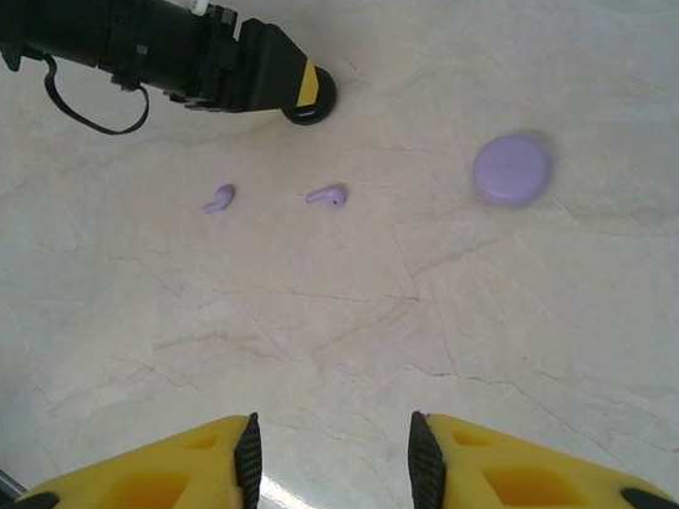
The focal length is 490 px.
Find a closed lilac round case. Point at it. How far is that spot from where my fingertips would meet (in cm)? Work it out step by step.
Where the fingertips would meet: at (334, 440), depth ≈ 9.3 cm
Closed lilac round case: at (511, 169), depth ≈ 32.2 cm
Ahead = object depth − fingertip depth = 32.2 − 9.3 = 22.9 cm
Right of the fingertips ≈ 12.1 cm
Down from the fingertips ≈ -9.2 cm
Distance = √(ahead² + right² + down²) = √(22.9² + 12.1² + (-9.2)²) = 27.5 cm
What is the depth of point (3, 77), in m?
0.590
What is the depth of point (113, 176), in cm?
48.5
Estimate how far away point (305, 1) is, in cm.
43.9
